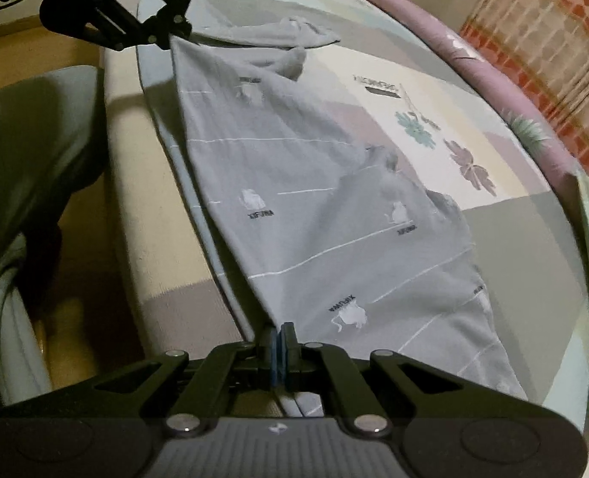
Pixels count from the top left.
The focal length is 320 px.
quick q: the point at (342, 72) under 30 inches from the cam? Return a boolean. true
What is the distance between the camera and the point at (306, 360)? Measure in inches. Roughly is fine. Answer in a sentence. The estimated depth of the point at (306, 360) from the camera is 4 inches.
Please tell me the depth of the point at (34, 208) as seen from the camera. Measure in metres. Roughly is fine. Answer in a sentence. From the lens, the point at (34, 208) is about 0.25 metres away.
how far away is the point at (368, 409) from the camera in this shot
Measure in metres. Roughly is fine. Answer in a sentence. The point at (368, 409) appears at a camera distance of 0.06 metres.
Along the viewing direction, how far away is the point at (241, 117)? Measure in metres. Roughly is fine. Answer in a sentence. From the viewpoint of this photo, the point at (241, 117) is 0.24 metres away.
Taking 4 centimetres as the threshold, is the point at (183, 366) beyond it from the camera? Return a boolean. true
